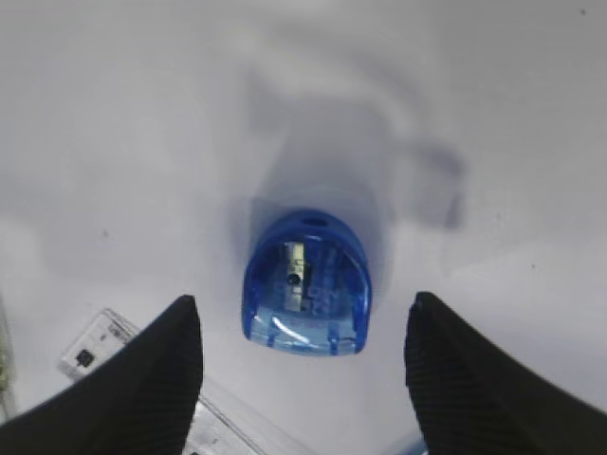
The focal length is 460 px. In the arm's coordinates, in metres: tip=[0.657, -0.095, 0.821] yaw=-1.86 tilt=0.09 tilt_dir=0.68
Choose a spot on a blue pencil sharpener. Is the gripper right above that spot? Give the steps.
Blue pencil sharpener: at (306, 284)
Where the gripper would land: (302, 287)
Gap right in the image ≈ 0.002 m
Gap up in the image ≈ 0.001 m
Image right, in the arm's axes = (cos(yaw), sin(yaw)) = (cos(-1.86), sin(-1.86)) = (-0.285, -0.958)
Image up, in the arm's axes = (-sin(yaw), cos(yaw)) = (0.958, -0.285)
Move = gap right · image right + gap up · image up = 0.002 · (-0.285, -0.958) + 0.001 · (0.958, -0.285) = (0.000, -0.002) m
Target = tip + move = (0.657, -0.095) + (0.000, -0.002) = (0.657, -0.097) m
Length of the move = √(0.000² + (-0.002)²) = 0.002 m
Lined up (within 0.02 m)? 0.002 < 0.02, so yes
